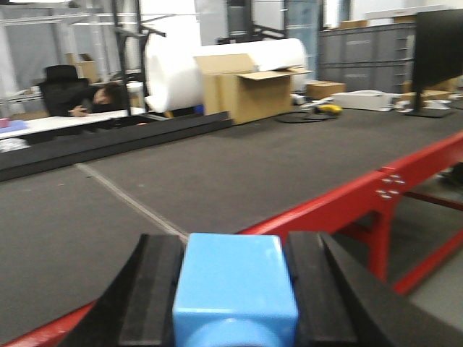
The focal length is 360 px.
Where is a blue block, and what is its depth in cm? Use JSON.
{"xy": [233, 277], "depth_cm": 9.4}
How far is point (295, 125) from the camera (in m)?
1.66
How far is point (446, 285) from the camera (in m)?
2.29
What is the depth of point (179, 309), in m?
0.08
